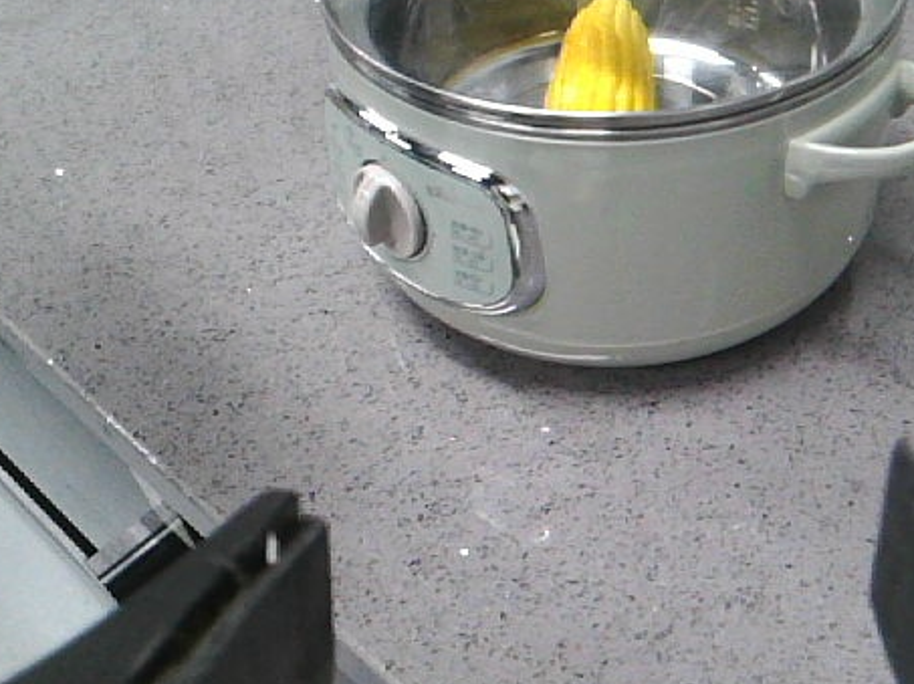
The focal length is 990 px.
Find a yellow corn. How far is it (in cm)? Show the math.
Pixel: (604, 73)
Edges: (561, 50), (650, 50)
Apparent size = 650 - 561 = 89 px
Real size ≈ 4.1 cm
Depth = focal length · real size / apparent size = 990 · 4.1 / 89 = 45.6 cm
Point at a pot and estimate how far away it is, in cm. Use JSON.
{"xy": [656, 235], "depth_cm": 35.5}
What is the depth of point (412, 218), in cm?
36.8
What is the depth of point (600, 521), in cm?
37.8
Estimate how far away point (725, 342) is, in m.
0.405
